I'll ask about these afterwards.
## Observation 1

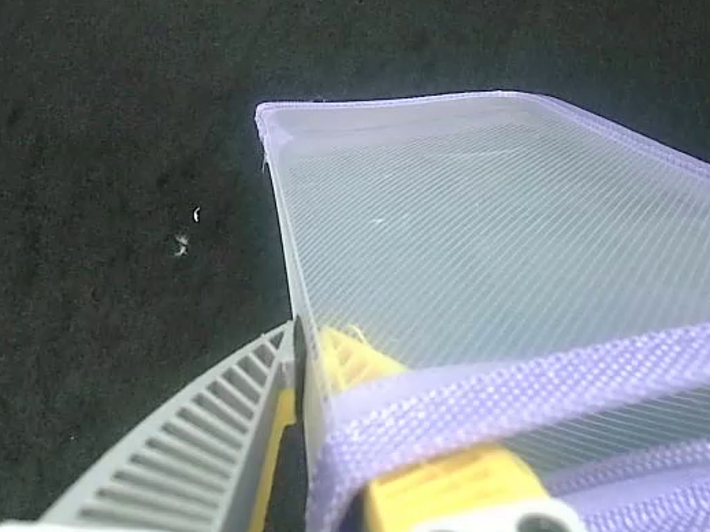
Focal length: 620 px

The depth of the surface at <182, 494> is 3.5 inches.
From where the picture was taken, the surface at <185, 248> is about 10.5 inches away.
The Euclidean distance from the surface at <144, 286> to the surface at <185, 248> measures 0.9 inches.
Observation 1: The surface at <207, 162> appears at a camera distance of 10.5 inches.
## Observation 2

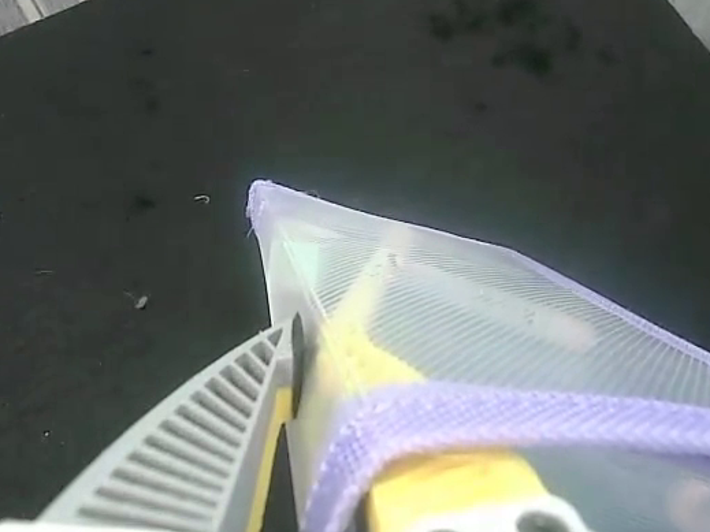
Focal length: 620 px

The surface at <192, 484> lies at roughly 3.6 inches from the camera.
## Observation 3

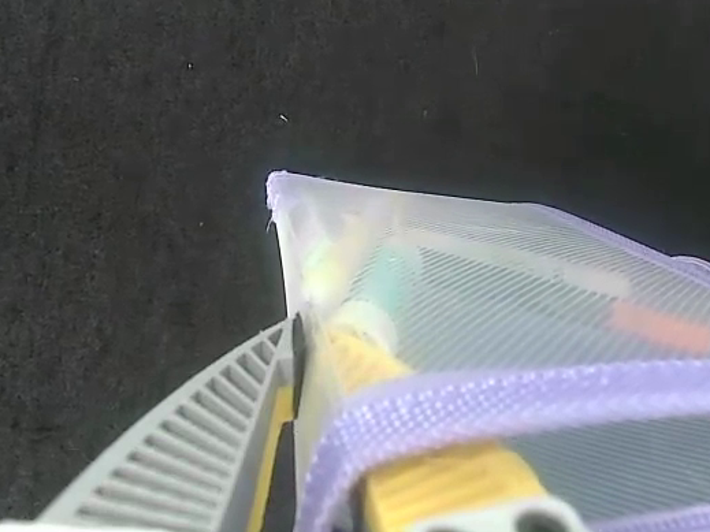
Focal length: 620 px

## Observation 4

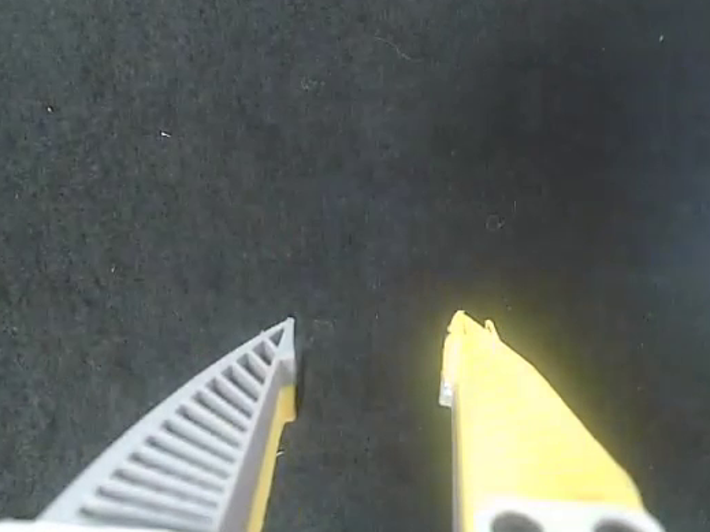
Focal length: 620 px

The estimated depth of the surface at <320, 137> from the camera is 10.2 inches.
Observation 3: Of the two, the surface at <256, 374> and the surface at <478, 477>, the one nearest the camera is the surface at <478, 477>.
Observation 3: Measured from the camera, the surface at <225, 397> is 4.3 inches away.
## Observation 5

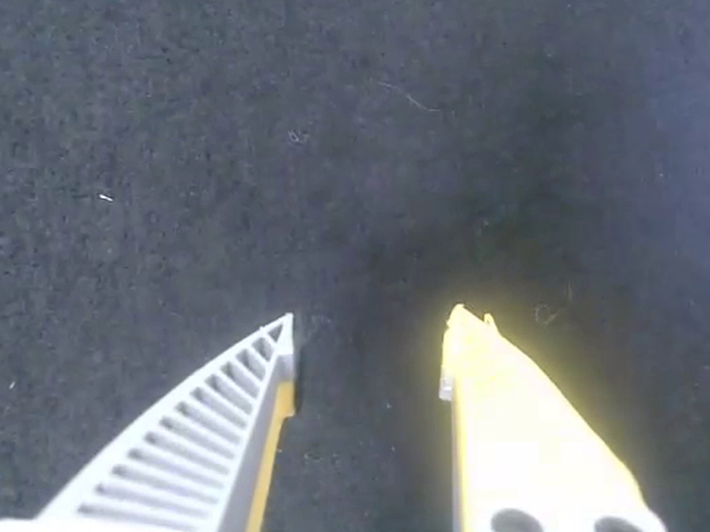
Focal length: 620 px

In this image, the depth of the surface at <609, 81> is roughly 8.6 inches.
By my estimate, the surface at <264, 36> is 8.2 inches from the camera.
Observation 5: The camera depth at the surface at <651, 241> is 8.3 inches.
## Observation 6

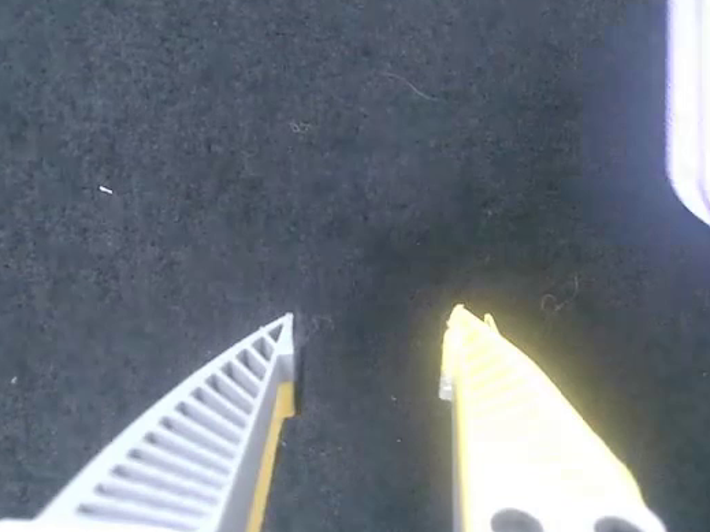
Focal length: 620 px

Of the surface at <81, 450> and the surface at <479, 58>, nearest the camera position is the surface at <81, 450>.
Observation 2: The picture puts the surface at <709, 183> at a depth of 14.5 inches.
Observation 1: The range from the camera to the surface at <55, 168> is 10.5 inches.
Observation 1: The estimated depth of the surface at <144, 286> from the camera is 10.5 inches.
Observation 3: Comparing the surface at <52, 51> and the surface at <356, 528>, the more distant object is the surface at <52, 51>.
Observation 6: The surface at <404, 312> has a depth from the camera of 7.7 inches.
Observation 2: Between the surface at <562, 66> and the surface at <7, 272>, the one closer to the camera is the surface at <7, 272>.
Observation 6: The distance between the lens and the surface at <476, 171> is 8.1 inches.
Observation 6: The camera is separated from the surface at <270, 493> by 7.3 inches.
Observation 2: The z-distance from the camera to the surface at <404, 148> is 14.0 inches.
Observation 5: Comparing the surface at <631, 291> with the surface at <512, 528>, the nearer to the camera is the surface at <512, 528>.
